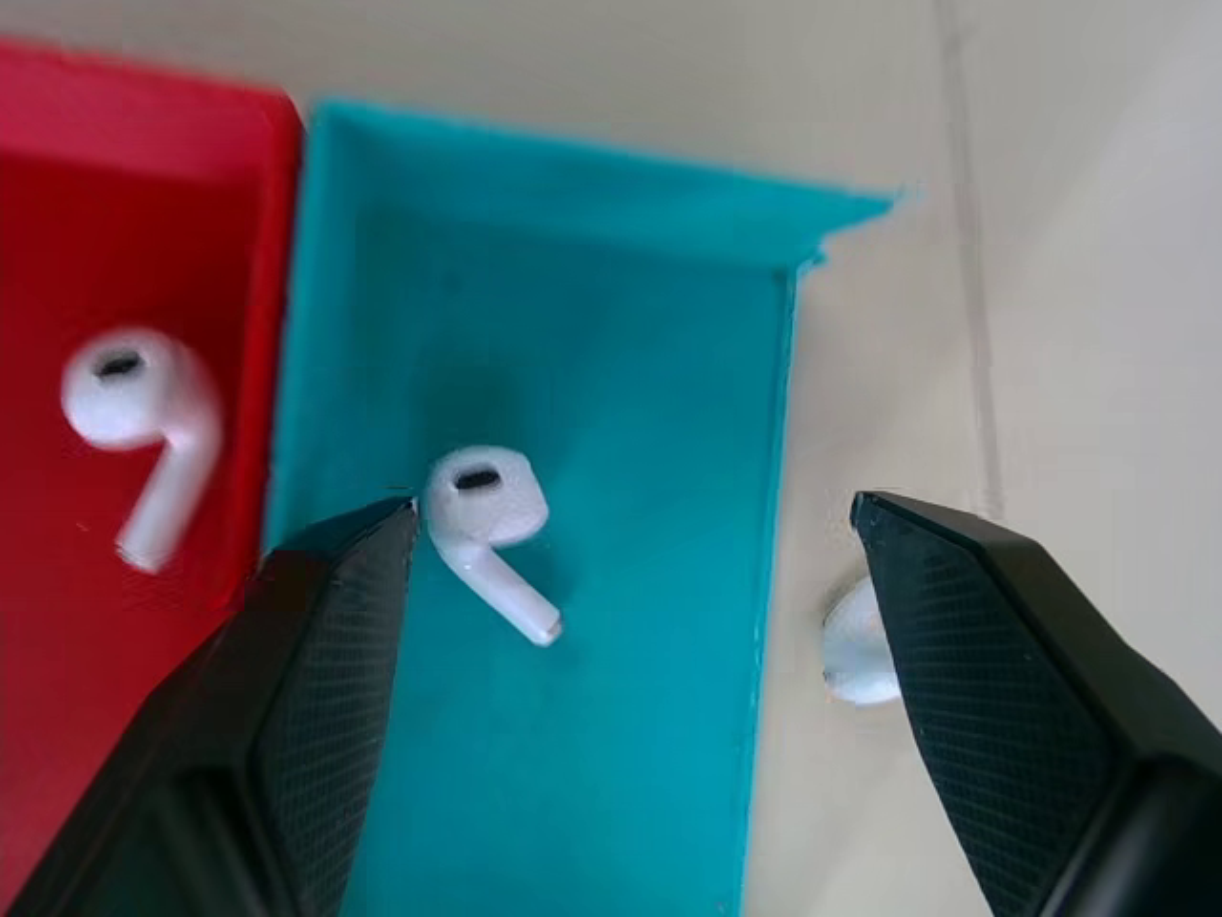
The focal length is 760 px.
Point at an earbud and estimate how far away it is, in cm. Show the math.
Location: (138, 390)
Edges: (112, 331), (187, 523)
Size in pixels = √((187 − 112)² + (523 − 331)²) = 206 px
Physical size ≈ 3.7 cm
Distance from the camera = focal length × physical size ÷ size in pixels = 760 × 3.7 ÷ 206 = 13.7 cm
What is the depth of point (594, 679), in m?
0.163
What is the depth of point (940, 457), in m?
0.184
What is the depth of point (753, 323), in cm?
16.7
